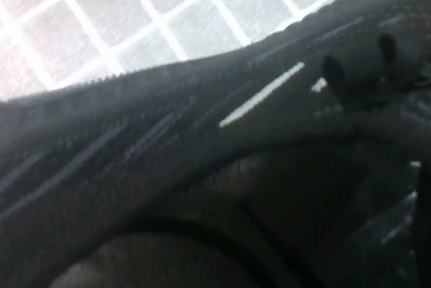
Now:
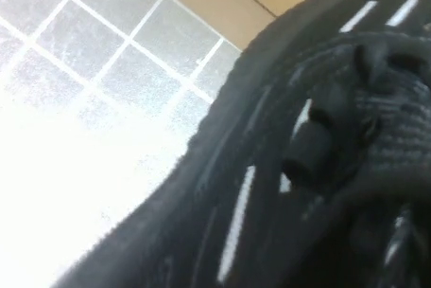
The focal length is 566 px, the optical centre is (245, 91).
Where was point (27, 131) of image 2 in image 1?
[231, 36]
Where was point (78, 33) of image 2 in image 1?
out of view
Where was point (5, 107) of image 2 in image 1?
[217, 8]
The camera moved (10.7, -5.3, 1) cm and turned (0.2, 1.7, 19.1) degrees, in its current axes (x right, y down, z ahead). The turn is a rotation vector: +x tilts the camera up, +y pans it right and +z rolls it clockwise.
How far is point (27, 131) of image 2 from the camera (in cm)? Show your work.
Match in image 1: (231, 36)
Lens distortion: small
With the camera's turn undone = (231, 36) rotated by (-0.2, -1.7, -19.1) degrees = (198, 48)
Shift in x = 198 − 27 = 171 px
Pixels from centre = 198 − 245 = -47 px
Depth = (focal length × move right − pixels from centre × move ahead) ÷ shift = (566 × 10.7 − (-47) × 1) ÷ 171 = (6056.2 − (-47)) ÷ 171 = 6103.2 ÷ 171 = 35.7 cm
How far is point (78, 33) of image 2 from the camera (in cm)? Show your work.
Match in image 1: out of view, so can't triangulate
Depth by eye ≈ 37.4 cm
